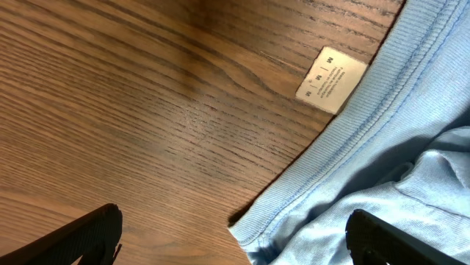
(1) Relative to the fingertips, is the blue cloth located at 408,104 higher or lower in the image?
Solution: higher
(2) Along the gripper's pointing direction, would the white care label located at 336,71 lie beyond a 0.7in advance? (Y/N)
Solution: Y
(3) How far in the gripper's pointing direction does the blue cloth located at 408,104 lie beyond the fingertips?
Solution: 3.6cm
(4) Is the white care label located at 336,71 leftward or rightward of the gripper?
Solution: right
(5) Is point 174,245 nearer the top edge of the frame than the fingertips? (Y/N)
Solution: N
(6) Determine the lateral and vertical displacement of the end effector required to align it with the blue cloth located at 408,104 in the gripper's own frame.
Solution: right 8.3cm and up 3.5cm
